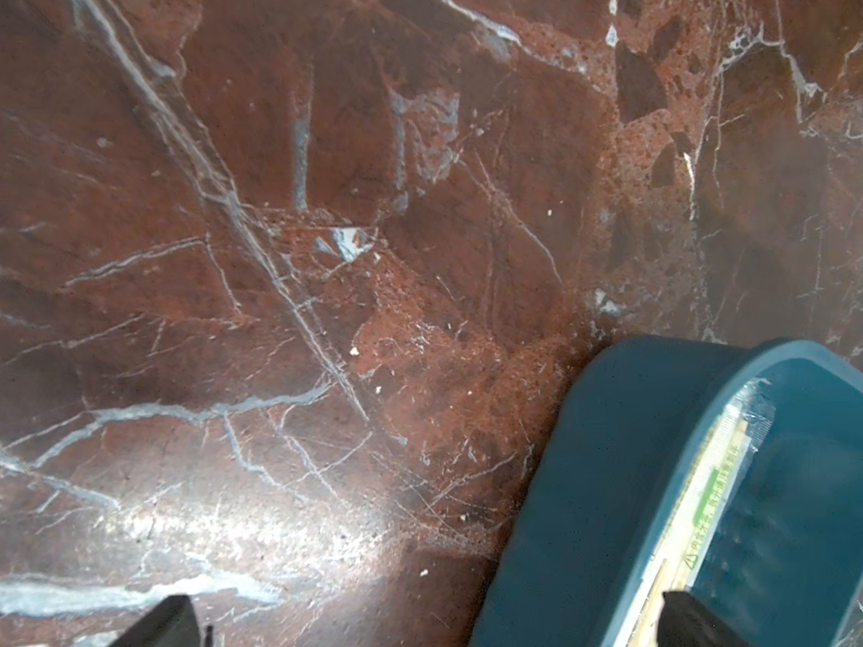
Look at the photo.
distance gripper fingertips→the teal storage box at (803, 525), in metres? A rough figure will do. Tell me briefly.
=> Approximately 0.23 meters.
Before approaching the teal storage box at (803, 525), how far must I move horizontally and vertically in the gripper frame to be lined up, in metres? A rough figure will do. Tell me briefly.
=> Go 0.19 meters to the right and 0.09 meters down.
